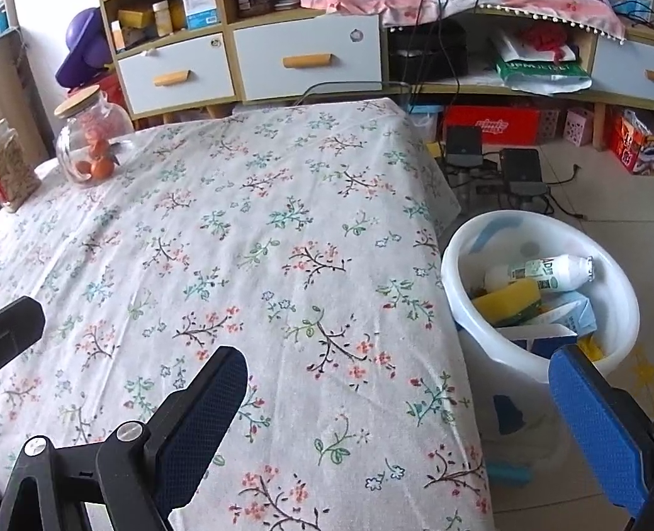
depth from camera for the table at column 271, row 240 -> About 14.3 inches
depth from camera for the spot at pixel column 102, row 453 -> About 2.7 inches
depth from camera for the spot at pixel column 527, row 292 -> About 12.8 inches
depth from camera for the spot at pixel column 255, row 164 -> About 18.4 inches
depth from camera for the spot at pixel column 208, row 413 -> About 3.6 inches
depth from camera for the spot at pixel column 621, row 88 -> About 29.2 inches
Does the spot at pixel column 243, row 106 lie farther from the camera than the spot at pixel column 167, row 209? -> Yes
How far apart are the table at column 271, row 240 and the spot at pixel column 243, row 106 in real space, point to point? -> About 30.9 inches
